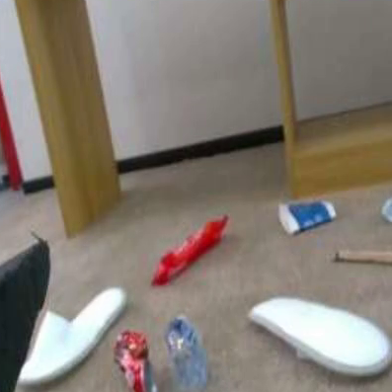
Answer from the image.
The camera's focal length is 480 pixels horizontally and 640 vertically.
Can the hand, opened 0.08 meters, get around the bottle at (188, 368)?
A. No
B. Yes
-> B. Yes
